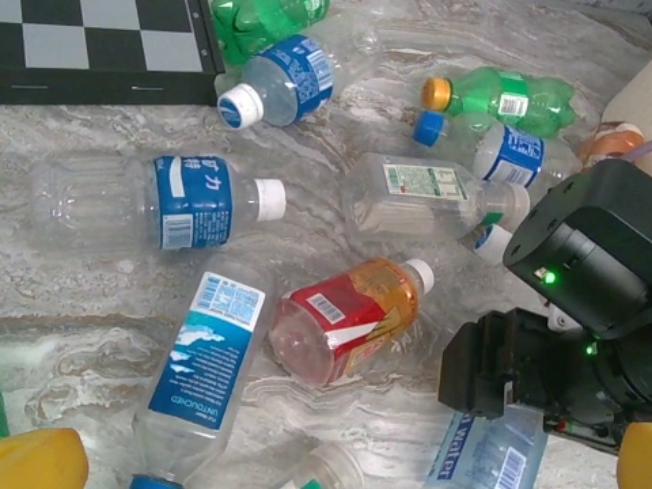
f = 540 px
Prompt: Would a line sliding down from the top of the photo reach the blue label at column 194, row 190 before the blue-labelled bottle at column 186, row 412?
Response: yes

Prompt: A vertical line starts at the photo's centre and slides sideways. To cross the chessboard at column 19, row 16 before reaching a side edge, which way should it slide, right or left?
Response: left

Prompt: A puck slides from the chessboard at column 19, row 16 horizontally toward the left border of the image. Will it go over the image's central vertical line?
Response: no

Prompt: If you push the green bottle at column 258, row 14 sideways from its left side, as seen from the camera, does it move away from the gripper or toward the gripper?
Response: toward the gripper

